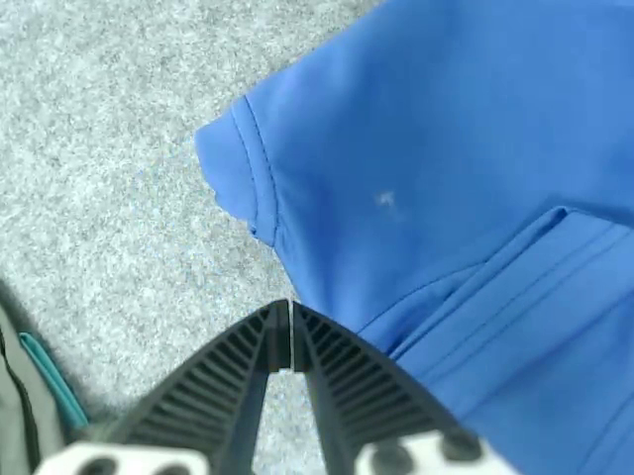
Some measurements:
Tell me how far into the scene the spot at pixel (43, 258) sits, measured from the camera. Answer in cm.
Around 21.5 cm.
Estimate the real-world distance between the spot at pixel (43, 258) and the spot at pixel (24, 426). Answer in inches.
Roughly 3.0 in.
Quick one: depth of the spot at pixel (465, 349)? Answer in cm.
The depth is 16.7 cm.
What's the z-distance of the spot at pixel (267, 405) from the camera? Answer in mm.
Roughly 200 mm.
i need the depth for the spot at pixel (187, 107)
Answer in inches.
It's about 8.0 in away.
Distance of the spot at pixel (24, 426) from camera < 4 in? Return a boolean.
false
